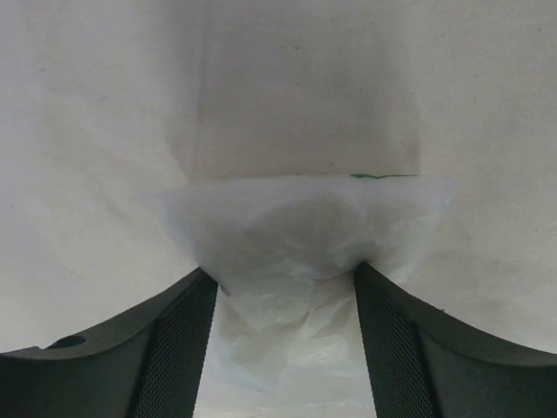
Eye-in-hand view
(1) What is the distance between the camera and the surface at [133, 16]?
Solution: About 11.0 cm
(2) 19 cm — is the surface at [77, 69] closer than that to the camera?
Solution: Yes
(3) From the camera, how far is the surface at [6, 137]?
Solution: About 14.1 cm
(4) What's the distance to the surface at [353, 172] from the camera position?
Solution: About 12.4 cm
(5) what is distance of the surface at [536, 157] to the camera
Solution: About 11.2 cm
